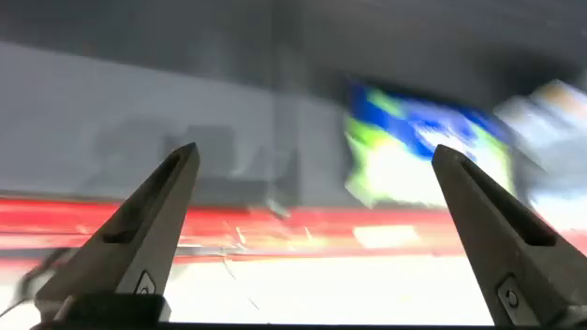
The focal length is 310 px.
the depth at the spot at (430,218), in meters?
Around 0.387 m
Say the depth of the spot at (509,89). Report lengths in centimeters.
Around 49.0 cm
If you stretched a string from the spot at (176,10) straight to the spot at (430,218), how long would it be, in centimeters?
Around 39.3 cm
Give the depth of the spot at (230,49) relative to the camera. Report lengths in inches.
Around 13.9 in
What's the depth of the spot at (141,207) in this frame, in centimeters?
Around 8.6 cm
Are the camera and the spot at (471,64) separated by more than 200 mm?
Yep
